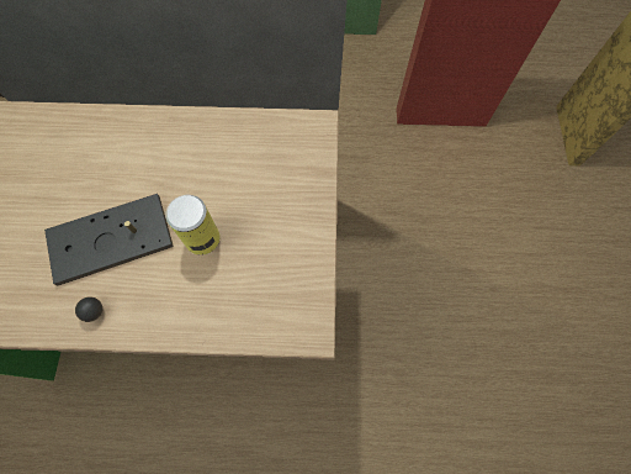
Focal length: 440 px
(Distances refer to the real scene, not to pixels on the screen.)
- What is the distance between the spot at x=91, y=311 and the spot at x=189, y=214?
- 23.8 cm.
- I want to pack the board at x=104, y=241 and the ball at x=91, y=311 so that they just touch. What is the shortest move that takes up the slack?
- 5.0 cm.
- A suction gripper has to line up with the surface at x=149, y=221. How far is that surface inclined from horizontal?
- 0°.
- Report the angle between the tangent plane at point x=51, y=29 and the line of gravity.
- 0°.
